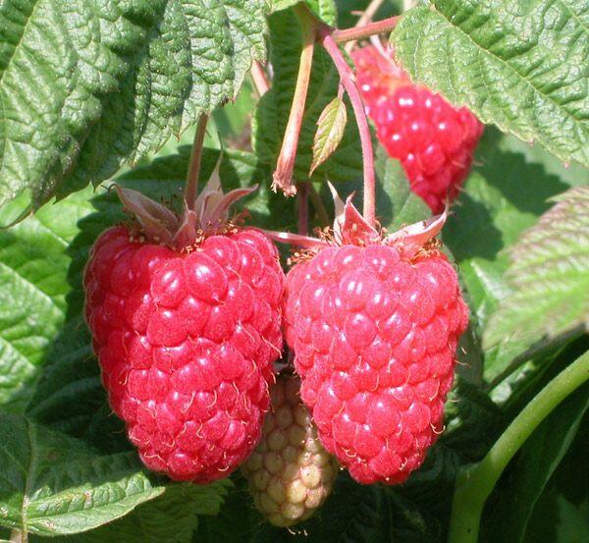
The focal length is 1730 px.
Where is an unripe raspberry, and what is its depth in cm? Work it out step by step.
Location: (289, 461)
Endpoints: (289, 377), (291, 524)
Apparent size = √((291 - 289)² + (524 - 377)²) = 147 px
Physical size ≈ 1.9 cm
Distance from the camera = focal length · physical size / apparent size = 1730 · 1.9 / 147 = 22.4 cm
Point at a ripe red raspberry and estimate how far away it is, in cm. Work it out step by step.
Location: (187, 344)
Endpoints: (153, 202), (204, 481)
Apparent size = √((204 - 153)² + (481 - 202)²) = 284 px
Physical size ≈ 3.4 cm
Distance from the camera = focal length · physical size / apparent size = 1730 · 3.4 / 284 = 20.7 cm
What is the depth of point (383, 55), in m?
0.288
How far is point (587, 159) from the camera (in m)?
0.211
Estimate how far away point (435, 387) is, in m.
0.206
